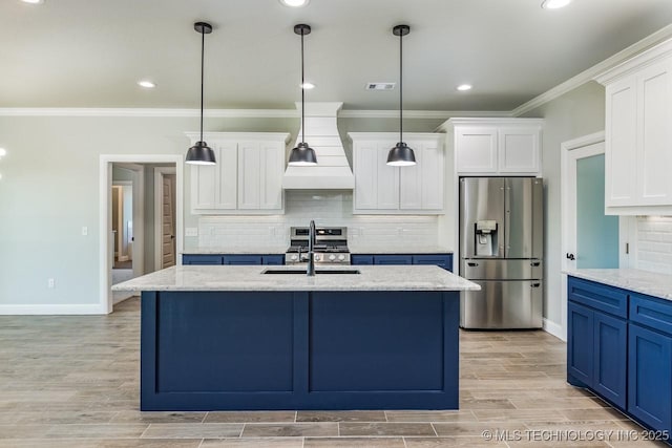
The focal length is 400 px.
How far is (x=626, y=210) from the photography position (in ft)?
9.70

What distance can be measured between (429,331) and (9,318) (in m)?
5.34

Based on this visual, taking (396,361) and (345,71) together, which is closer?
(396,361)

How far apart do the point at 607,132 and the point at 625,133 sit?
0.62ft

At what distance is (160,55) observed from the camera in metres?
3.49

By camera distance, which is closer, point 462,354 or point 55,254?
point 462,354

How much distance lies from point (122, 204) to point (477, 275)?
32.9 ft

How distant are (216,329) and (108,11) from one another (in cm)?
232

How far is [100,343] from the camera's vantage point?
408cm

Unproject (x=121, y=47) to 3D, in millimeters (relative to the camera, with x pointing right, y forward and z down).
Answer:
(-1802, 3334, -1481)

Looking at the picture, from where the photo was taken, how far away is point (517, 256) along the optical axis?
4.56m

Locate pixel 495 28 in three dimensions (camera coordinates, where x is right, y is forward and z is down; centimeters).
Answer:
(119, 298, -146)

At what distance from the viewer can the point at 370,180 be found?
5086mm

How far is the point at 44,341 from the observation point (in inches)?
162

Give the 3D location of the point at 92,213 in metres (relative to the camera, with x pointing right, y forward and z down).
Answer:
(-3.24, 5.29, -0.14)

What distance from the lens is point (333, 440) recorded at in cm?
233

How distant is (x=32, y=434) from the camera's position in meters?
2.41

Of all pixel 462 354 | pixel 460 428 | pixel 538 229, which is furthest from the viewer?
pixel 538 229

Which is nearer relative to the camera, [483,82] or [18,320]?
[483,82]

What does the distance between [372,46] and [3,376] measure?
4066 millimetres

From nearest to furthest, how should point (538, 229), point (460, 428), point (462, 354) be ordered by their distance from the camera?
point (460, 428) → point (462, 354) → point (538, 229)

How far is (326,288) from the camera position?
94.0 inches

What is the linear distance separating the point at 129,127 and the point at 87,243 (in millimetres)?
1648
